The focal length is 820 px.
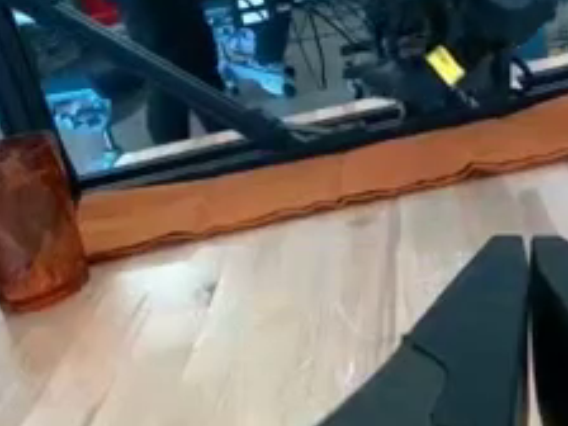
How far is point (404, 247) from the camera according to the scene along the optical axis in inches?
22.36

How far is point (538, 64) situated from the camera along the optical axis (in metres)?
0.853

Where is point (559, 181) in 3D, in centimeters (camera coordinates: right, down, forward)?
(20.3, -2.2, 58.6)

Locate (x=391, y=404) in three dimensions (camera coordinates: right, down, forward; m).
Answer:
(0.008, 0.015, 0.064)

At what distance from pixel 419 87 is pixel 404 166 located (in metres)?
0.124

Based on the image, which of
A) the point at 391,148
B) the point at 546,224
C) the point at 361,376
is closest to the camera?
the point at 361,376

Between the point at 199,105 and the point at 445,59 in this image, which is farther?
the point at 199,105

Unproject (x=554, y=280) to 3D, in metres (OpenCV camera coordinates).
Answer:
(0.029, 0.007, 0.087)

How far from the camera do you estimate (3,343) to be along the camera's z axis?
617 mm

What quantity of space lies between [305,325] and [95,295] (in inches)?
7.84

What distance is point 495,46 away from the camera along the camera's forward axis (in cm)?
57.6

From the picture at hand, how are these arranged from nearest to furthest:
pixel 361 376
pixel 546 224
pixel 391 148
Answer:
1. pixel 361 376
2. pixel 546 224
3. pixel 391 148

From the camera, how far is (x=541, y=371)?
3.55 inches

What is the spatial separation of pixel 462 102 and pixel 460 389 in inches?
27.47

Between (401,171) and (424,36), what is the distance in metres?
0.145

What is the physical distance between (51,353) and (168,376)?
0.363 ft

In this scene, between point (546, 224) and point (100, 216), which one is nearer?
point (546, 224)

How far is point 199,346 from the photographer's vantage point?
0.532m

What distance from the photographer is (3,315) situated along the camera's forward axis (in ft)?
2.173

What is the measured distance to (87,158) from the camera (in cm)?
95.7

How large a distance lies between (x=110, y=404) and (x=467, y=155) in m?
0.332

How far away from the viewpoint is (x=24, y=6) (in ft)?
2.519
